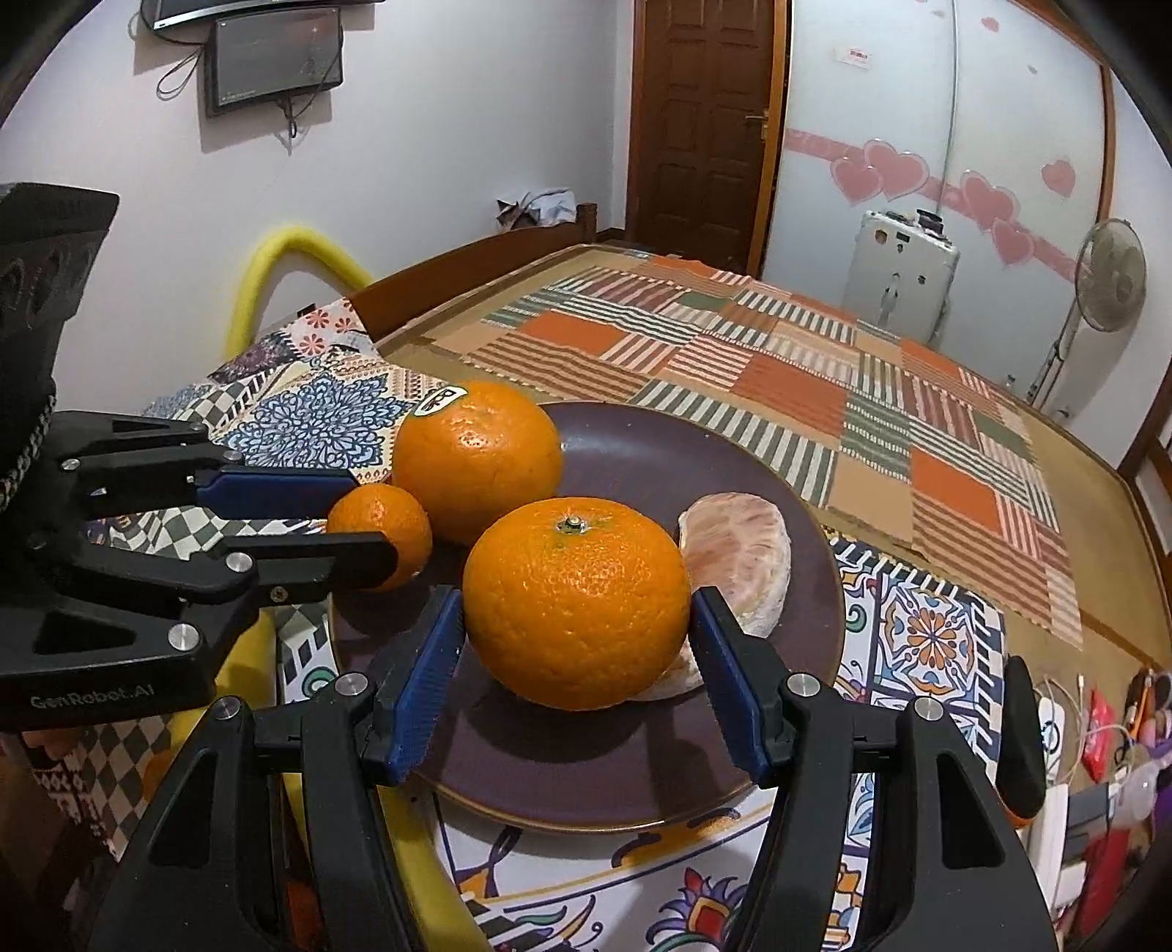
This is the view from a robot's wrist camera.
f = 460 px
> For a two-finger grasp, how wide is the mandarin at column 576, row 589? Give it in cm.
Roughly 5.7 cm
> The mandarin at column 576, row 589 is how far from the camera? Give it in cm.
Roughly 10.2 cm
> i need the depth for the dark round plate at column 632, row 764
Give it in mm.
Roughly 115 mm
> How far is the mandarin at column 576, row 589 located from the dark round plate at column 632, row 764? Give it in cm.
Roughly 6.3 cm
